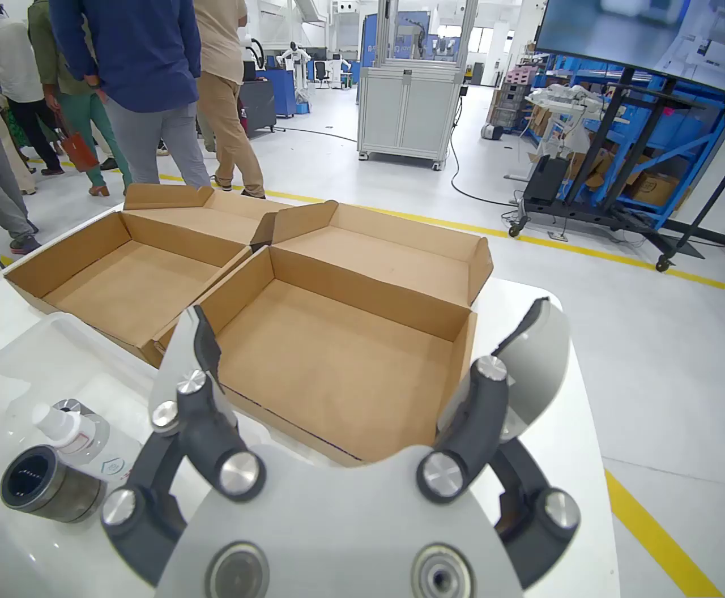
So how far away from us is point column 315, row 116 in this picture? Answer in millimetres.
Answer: It's roughly 4545 millimetres from the lens.
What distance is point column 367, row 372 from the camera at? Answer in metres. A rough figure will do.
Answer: Looks like 0.35 metres.
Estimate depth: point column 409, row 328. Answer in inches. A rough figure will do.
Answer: Maybe 16 inches.
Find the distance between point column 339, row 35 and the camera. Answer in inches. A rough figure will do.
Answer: Around 217 inches.
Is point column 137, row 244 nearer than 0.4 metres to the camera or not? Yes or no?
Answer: No.
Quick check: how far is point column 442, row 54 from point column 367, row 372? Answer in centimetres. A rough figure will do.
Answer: roughly 308 centimetres
